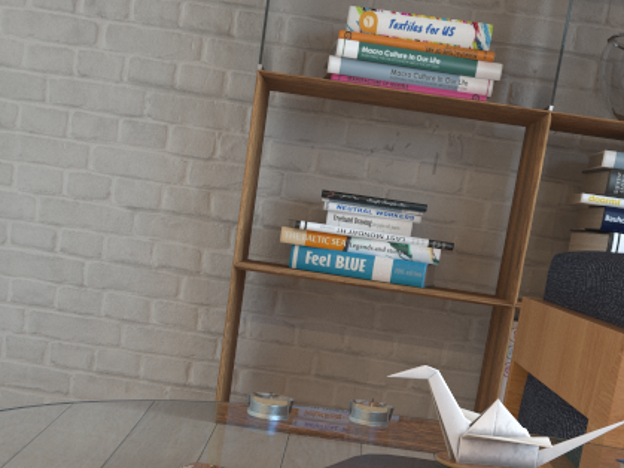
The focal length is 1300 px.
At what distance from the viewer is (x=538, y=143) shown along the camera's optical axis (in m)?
3.13

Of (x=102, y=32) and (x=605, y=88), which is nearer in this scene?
(x=605, y=88)

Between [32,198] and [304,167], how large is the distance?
0.72 meters

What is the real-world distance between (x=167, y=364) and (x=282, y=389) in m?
0.32

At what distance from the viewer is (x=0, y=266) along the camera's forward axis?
354 cm

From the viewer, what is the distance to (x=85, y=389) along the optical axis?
354 centimetres

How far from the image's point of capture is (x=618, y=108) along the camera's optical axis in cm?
325

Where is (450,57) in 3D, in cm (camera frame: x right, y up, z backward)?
(31, 38, -317)

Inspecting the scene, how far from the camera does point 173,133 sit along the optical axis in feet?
11.6

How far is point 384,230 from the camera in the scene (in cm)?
325

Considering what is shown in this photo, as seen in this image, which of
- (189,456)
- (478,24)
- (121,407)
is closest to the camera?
(189,456)

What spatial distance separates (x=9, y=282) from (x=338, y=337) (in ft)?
2.93

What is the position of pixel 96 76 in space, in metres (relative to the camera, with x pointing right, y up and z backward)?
(-0.55, 0.39, -3.53)

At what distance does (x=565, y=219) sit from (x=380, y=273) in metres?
0.61

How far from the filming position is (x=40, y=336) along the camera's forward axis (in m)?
3.54

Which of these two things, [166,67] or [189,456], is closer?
[189,456]

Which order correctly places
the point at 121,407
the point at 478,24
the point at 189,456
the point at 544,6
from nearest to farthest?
1. the point at 189,456
2. the point at 121,407
3. the point at 478,24
4. the point at 544,6

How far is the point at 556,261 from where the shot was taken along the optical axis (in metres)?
2.63

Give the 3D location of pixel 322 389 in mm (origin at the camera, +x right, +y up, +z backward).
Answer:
(30, -407, -3519)

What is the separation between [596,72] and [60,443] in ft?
8.72

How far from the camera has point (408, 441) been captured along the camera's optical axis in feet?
4.44

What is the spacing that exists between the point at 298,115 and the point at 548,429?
1.49 meters
